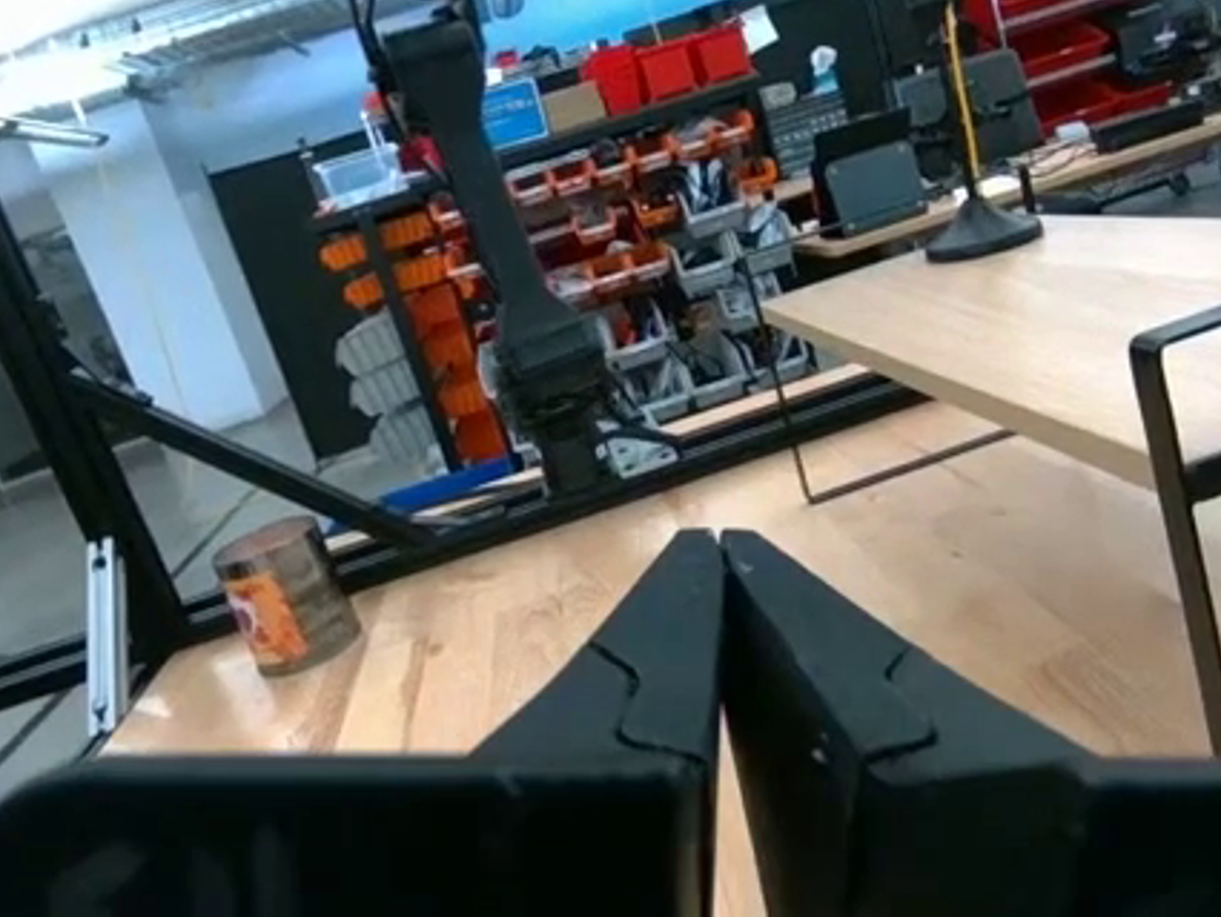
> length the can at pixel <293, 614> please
10.0 cm.
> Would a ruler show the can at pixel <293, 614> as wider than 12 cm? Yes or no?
No.
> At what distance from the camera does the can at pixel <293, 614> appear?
63.8 cm.
